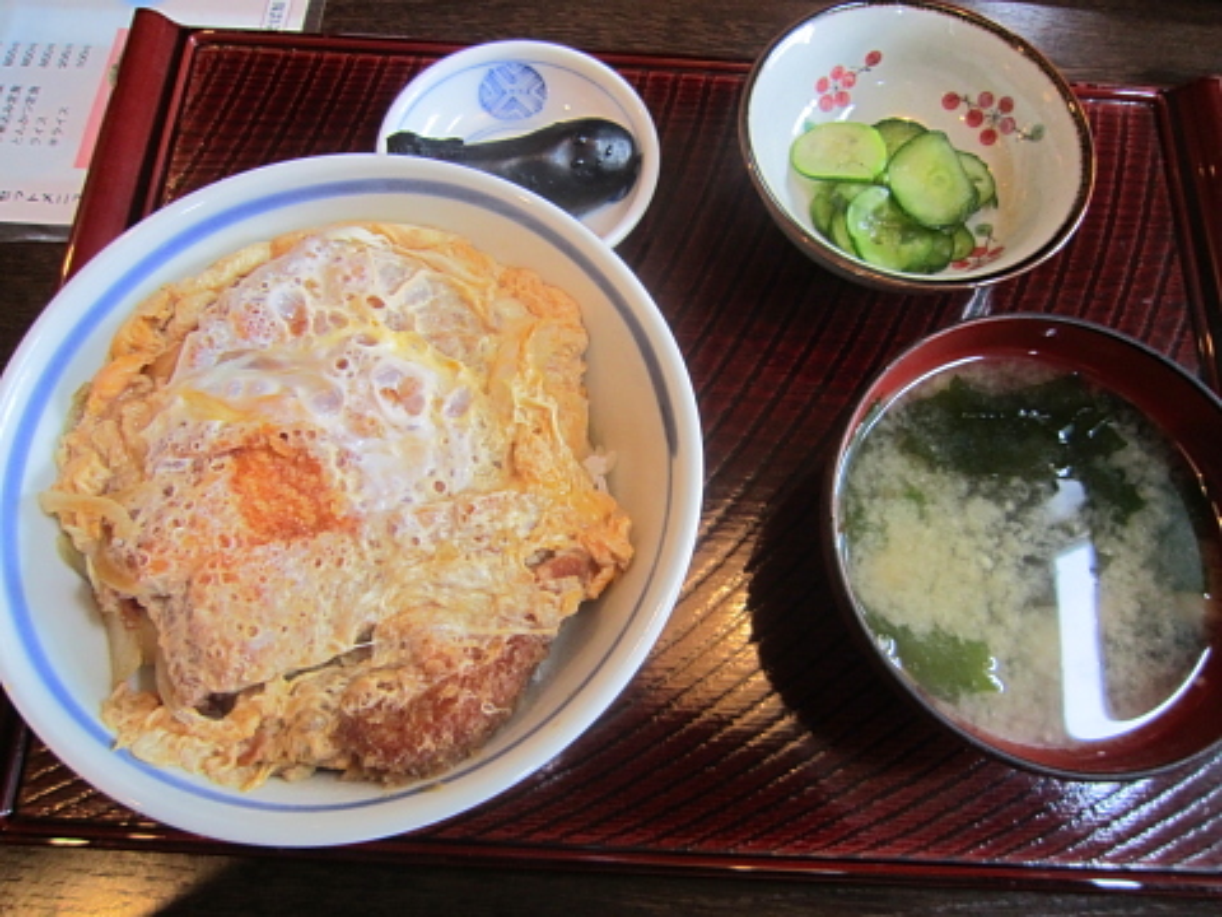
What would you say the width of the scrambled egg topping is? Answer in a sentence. For the scrambled egg topping, the width is 13.0cm.
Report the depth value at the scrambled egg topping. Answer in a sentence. Looking through the camera, the scrambled egg topping is about 25.3cm away.
